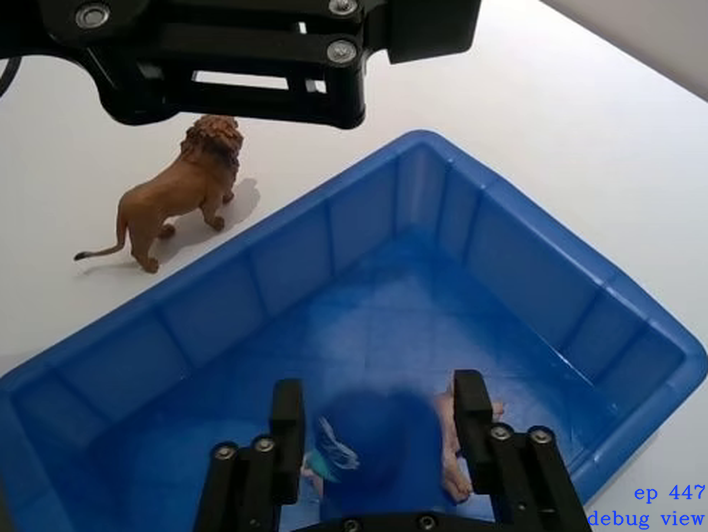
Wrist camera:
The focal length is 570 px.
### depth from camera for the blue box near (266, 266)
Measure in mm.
approximately 280 mm

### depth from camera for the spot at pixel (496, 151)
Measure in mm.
approximately 393 mm

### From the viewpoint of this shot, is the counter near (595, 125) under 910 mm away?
yes

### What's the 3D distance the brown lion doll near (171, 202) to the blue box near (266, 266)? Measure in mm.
approximately 78 mm

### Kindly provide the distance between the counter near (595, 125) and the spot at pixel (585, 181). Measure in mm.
approximately 57 mm

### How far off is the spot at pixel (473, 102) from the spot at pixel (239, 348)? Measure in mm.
approximately 253 mm

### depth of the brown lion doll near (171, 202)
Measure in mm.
approximately 316 mm

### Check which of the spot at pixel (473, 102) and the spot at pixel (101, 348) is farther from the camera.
the spot at pixel (473, 102)

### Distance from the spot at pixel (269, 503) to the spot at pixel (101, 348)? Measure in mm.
approximately 158 mm

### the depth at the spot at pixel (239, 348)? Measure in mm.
approximately 306 mm

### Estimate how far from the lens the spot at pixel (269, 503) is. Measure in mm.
approximately 113 mm

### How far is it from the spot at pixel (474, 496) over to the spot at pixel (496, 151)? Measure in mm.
approximately 232 mm

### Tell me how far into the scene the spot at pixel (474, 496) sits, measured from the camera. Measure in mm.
approximately 265 mm

